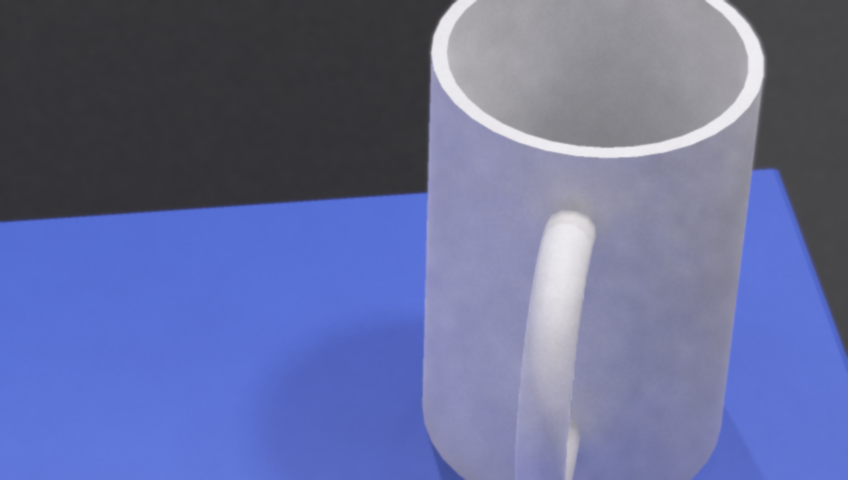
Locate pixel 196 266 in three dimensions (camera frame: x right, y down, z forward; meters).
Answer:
(-0.054, 0.006, 0.655)

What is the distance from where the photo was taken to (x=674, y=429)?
1.926 ft

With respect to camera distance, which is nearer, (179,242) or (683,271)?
(683,271)

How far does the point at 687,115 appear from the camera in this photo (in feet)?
1.946

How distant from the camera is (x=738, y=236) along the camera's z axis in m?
0.571

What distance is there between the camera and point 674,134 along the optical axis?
59.9cm

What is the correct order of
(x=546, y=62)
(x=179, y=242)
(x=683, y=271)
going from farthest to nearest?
(x=179, y=242)
(x=546, y=62)
(x=683, y=271)

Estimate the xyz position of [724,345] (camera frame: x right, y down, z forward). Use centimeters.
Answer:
(6.4, 2.2, 58.9)

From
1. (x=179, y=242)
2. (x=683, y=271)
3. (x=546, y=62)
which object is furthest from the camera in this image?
(x=179, y=242)

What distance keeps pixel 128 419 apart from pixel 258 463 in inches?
1.27

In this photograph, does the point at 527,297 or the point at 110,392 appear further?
the point at 110,392

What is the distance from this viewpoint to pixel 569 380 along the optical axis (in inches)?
20.75

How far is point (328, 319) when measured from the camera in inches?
25.24

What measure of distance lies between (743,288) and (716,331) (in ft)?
0.244

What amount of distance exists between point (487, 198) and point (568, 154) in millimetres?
24

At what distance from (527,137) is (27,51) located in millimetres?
372

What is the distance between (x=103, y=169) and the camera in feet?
2.988

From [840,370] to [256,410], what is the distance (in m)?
0.133

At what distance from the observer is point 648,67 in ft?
1.945

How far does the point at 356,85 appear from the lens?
35.53 inches

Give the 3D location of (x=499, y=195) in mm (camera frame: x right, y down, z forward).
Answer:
(15, -9, 546)

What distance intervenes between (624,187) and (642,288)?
0.090ft
